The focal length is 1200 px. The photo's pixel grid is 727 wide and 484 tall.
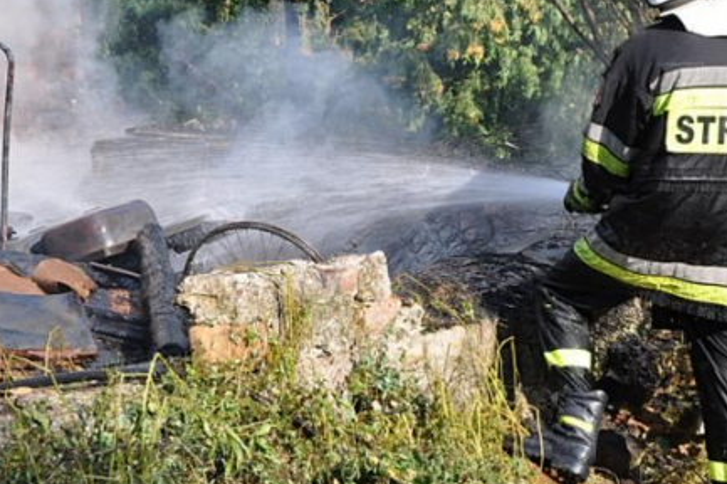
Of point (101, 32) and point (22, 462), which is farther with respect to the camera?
point (101, 32)

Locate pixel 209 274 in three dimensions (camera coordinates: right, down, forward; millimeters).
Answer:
(-602, 128, 4663)

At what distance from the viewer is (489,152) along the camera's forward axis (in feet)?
34.2

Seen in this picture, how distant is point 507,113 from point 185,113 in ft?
10.8

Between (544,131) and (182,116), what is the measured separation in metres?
3.65

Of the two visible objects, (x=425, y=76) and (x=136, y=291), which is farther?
(x=425, y=76)

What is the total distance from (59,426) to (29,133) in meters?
8.32

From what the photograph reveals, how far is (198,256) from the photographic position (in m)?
7.00

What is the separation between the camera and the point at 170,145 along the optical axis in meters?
10.1

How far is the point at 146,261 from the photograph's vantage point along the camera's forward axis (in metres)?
6.31

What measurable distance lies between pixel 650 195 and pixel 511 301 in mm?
1188

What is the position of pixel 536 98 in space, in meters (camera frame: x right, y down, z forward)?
(1.49, -1.24, 10.53)

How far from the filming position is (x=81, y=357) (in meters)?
4.99

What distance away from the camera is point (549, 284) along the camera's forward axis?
4.75 metres

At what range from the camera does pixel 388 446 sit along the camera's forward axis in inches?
168

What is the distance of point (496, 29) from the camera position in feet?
32.5

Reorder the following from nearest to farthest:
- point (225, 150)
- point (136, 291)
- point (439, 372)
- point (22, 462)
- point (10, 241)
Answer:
point (22, 462) < point (439, 372) < point (136, 291) < point (10, 241) < point (225, 150)

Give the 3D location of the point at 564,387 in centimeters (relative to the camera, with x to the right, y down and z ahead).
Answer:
(77, 56, 468)

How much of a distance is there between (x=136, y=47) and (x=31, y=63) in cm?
106

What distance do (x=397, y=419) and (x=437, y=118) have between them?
6.67 metres

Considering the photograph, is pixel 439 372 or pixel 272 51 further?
pixel 272 51

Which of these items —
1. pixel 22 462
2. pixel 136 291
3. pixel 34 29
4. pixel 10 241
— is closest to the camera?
pixel 22 462

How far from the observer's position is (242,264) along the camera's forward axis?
5.18m
